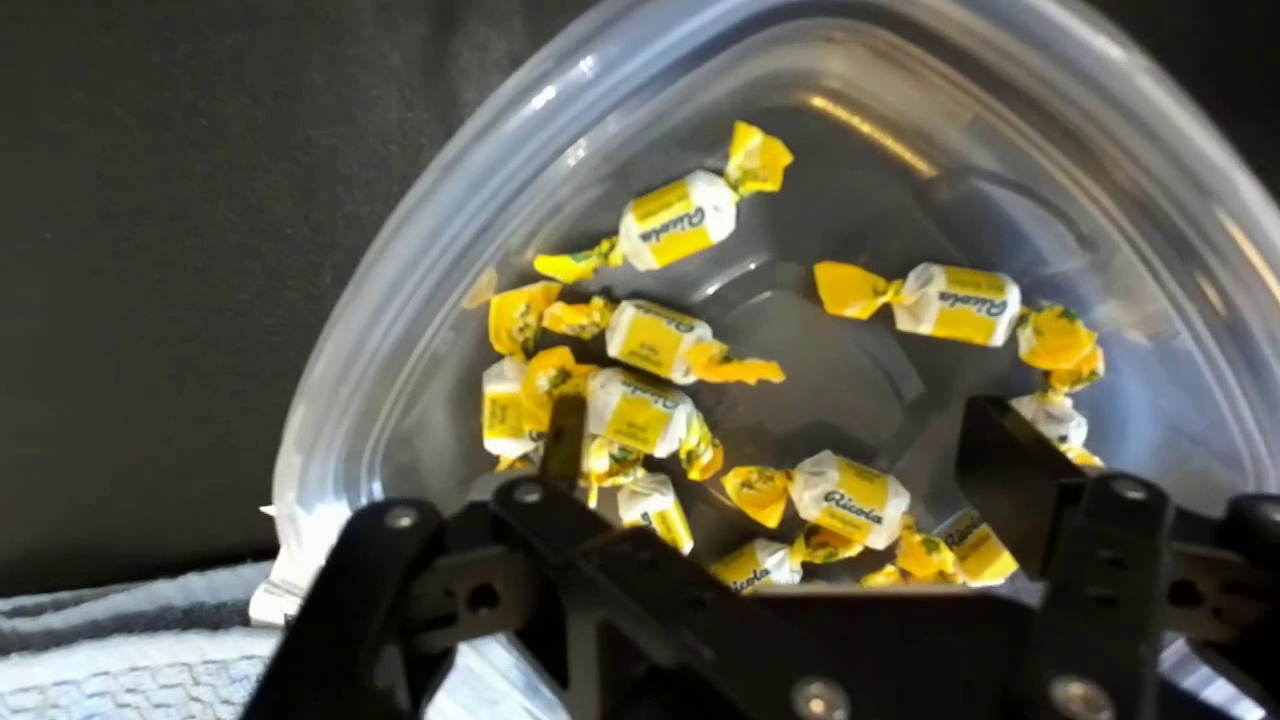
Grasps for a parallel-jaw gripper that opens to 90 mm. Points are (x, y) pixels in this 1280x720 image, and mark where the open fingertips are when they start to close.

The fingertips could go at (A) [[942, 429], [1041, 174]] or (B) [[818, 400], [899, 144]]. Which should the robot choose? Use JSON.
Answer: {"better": "A", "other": "slips"}

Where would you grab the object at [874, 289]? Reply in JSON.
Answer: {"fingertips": [[923, 387], [1023, 224]]}

